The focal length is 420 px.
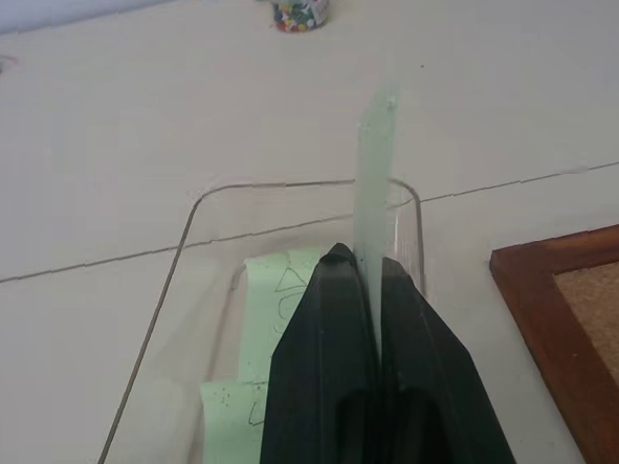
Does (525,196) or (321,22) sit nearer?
(525,196)

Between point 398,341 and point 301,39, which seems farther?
point 301,39

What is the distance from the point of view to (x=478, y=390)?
0.061 metres

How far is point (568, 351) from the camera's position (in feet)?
0.540

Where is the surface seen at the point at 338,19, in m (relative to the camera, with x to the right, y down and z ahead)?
(0.030, -0.218, 0.418)

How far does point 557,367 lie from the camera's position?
161 mm

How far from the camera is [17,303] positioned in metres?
0.245

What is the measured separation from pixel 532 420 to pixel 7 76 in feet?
1.942

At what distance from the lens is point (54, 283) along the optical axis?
0.249 metres

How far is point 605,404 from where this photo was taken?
0.150 m

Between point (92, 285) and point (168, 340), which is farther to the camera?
point (92, 285)

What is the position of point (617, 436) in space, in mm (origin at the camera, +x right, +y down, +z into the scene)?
(110, 73, 144)

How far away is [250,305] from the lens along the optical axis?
0.212m

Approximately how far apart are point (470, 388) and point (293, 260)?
0.165m

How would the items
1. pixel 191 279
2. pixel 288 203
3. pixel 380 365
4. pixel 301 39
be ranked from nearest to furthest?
1. pixel 380 365
2. pixel 191 279
3. pixel 288 203
4. pixel 301 39

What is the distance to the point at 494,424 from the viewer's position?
5.7 cm

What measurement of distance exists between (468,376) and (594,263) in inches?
6.48

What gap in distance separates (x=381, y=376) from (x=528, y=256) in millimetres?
162

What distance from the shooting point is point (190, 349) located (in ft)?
0.660

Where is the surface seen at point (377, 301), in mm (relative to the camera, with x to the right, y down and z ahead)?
(12, 12, 73)

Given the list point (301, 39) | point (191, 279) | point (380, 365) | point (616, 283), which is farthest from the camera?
point (301, 39)

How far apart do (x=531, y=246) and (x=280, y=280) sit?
0.126 metres

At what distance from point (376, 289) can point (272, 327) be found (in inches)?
5.33
